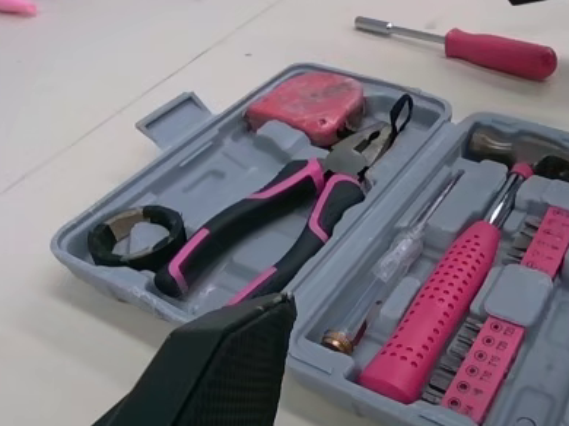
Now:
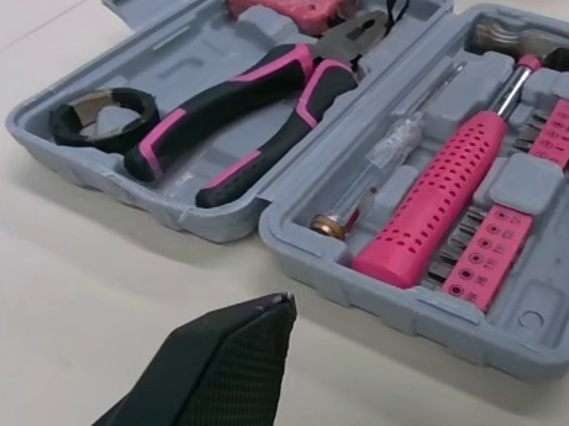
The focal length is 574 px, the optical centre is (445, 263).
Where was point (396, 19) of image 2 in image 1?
[399, 130]
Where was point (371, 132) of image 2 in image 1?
[377, 245]
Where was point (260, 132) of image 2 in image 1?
[276, 244]
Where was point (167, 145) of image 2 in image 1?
[192, 264]
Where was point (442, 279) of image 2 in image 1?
[442, 391]
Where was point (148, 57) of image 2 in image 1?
[175, 173]
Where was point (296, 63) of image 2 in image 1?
[309, 178]
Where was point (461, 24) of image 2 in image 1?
[459, 133]
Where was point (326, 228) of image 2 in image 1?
[336, 343]
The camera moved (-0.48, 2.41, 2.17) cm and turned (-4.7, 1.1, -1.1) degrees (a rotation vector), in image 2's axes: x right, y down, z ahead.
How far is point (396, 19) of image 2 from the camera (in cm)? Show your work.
Match in image 1: (399, 130)
Lens distortion: small
With the camera's turn undone = (399, 130) rotated by (4.7, -1.1, 1.1) degrees = (390, 78)
Shift in y = 78 - 19 = 59 px
Pixels from centre = 78 - 263 = -185 px
Depth = (focal length · move down - pixels from centre · move ahead) / shift = (574 · 2.41 - (-185) · 2.17) / 59 = (1383.34 - (-401.45)) / 59 = 1784.79 / 59 = 30.3 cm
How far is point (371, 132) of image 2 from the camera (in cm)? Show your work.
Match in image 1: (377, 245)
Lens distortion: small
With the camera's turn undone = (377, 245) rotated by (4.7, -1.1, 1.1) degrees = (366, 196)
Shift in y = 196 - 132 = 64 px
Pixels from centre = 196 - 263 = -67 px
Depth = (focal length · move down - pixels from centre · move ahead) / shift = (574 · 2.41 - (-67) · 2.17) / 64 = (1383.34 - (-145.39)) / 64 = 1528.73 / 64 = 23.9 cm
